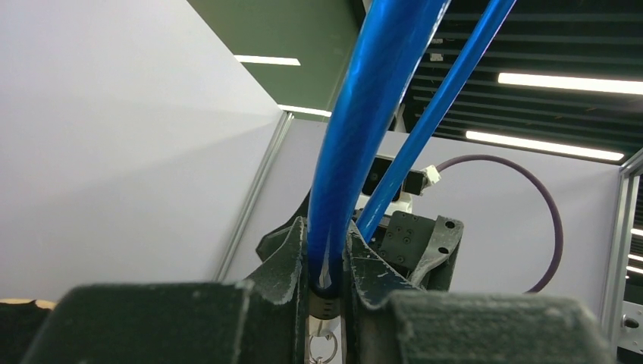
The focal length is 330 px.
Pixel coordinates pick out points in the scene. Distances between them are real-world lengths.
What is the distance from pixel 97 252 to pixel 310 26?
242.6 cm

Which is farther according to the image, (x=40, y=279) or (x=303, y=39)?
(x=303, y=39)

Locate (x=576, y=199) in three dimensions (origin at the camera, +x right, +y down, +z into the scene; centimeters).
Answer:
(64.0, 4.3, 83.0)

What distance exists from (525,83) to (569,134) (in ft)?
2.777

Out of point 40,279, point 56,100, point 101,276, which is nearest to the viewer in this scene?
point 56,100

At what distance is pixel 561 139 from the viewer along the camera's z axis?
2713 millimetres

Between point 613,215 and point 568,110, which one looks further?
point 568,110

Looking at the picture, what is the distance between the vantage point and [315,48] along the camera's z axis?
2.775 metres

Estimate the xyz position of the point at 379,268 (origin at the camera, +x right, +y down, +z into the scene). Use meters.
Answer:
(0.014, 0.024, 0.090)

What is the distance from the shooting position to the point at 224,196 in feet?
3.471

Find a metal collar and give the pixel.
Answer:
(326, 305)

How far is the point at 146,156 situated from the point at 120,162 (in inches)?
2.53

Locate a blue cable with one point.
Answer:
[356,136]

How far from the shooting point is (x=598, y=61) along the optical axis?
1906mm

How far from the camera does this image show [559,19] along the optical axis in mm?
1772

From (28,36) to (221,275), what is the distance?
80.5 cm

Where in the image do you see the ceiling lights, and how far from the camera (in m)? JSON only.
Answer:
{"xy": [561, 83], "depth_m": 2.063}

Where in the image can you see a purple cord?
(551, 204)

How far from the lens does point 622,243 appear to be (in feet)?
2.480

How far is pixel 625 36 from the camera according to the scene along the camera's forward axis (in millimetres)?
1779

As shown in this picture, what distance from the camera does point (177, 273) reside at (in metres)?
0.955
